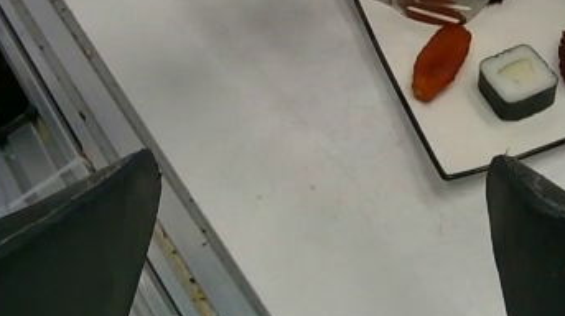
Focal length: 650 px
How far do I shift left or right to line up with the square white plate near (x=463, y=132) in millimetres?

81 to the right

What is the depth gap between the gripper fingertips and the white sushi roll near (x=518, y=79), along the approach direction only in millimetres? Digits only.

191

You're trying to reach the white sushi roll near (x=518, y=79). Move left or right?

right

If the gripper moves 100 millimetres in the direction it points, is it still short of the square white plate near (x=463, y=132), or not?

yes

